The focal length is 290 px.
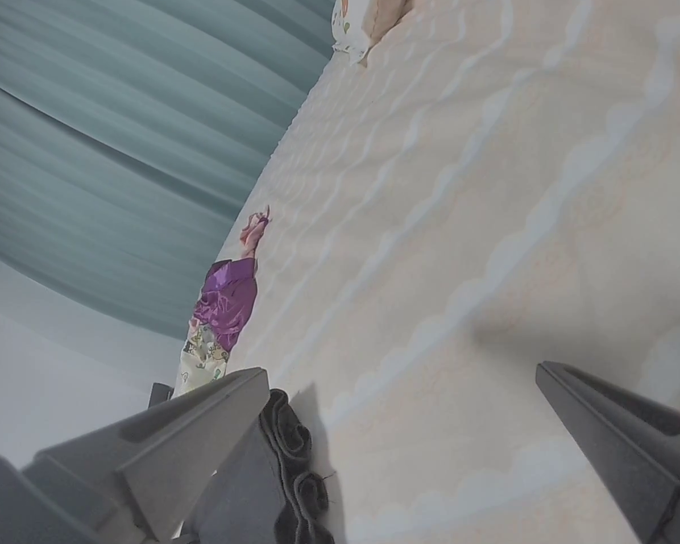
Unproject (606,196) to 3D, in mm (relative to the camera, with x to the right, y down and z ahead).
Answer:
(98, -25, 79)

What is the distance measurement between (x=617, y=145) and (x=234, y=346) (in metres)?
0.574

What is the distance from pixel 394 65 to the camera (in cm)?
32.5

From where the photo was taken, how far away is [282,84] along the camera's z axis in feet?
4.320

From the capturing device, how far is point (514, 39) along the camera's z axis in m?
0.143

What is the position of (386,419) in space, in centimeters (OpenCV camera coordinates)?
(2.3, 8.2, 15.7)

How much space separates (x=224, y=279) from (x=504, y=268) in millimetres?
520

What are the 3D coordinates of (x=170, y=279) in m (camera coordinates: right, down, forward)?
(-1.333, 0.092, 2.220)

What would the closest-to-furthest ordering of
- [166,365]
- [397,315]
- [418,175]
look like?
1. [397,315]
2. [418,175]
3. [166,365]

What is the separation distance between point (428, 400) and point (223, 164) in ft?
5.788

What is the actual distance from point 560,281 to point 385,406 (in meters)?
0.113

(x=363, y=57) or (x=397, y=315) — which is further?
(x=363, y=57)

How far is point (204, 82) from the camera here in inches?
49.79

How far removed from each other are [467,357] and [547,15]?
0.223 m

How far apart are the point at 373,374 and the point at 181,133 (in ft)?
5.744

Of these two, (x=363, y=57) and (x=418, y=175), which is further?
(x=363, y=57)

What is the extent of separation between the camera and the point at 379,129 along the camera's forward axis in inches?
11.41

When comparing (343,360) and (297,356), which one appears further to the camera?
(297,356)

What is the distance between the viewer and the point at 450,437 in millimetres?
117

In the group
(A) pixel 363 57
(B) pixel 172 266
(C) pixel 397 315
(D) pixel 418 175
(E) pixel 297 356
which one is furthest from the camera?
(B) pixel 172 266

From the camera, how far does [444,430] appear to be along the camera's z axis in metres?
0.121

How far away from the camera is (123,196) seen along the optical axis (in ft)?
5.489

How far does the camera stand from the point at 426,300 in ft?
0.515
